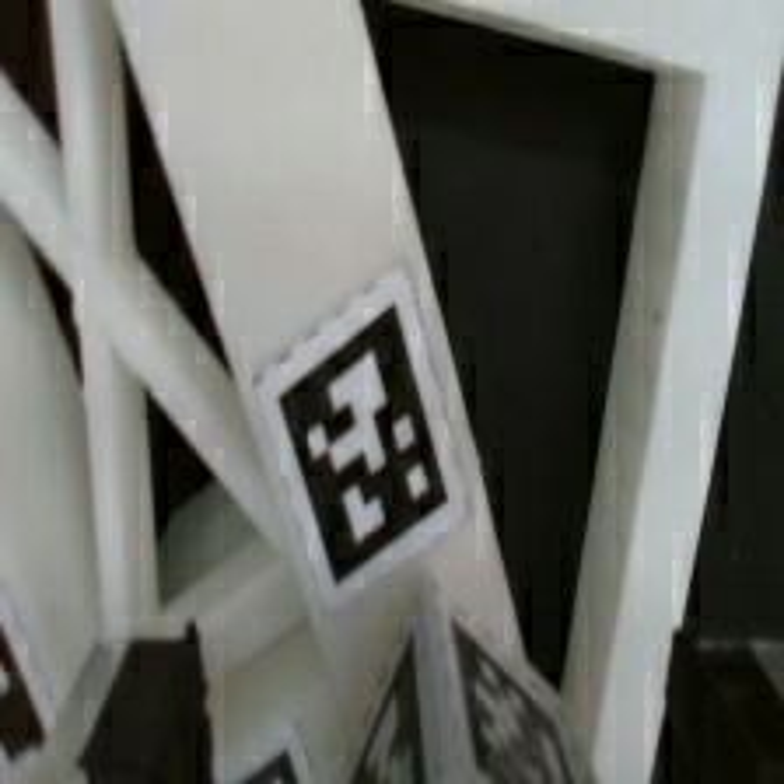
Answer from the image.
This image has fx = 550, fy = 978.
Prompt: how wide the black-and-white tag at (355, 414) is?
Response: 2.4 cm.

